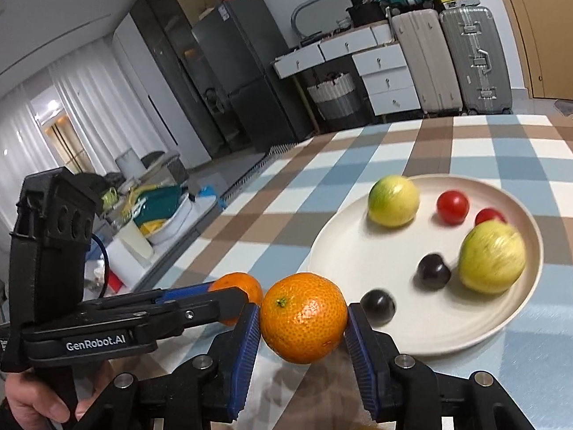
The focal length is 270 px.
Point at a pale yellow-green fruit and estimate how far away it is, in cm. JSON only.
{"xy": [491, 258], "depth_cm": 13.7}
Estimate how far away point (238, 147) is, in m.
2.806
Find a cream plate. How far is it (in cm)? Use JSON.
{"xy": [361, 256], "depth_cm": 24.7}
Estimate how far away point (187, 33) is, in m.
1.888
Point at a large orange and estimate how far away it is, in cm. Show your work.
Position in the image: (302, 310)
Edges: (263, 338), (343, 298)
Span in pixels = √((343 − 263)² + (338 − 298)²) = 89 px
Actual span ≈ 3.7 cm
Depth = focal length × actual span ÷ span in pixels = 270 × 3.7 ÷ 89 = 11.2 cm
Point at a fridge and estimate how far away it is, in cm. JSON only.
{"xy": [241, 40], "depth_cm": 166.6}
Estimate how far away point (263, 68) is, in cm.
182.5
